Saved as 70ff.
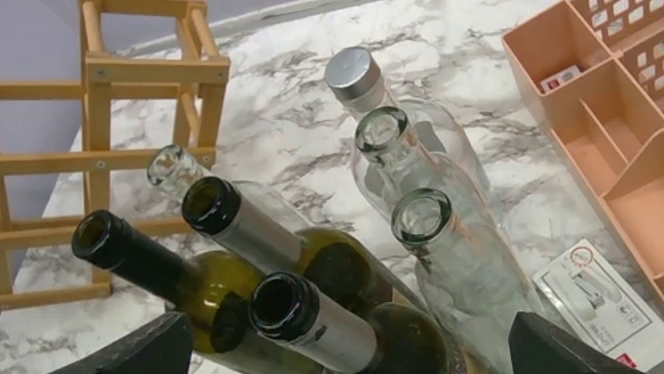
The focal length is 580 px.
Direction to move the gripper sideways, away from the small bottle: right.
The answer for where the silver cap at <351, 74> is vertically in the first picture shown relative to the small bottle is up.
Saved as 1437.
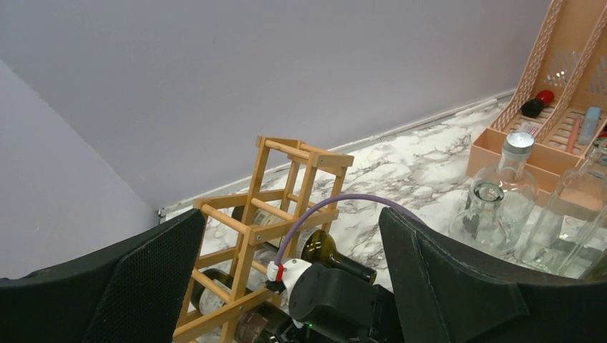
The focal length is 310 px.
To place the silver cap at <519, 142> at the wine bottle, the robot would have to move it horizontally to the left in the image.
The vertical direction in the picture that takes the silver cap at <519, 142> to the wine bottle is down.
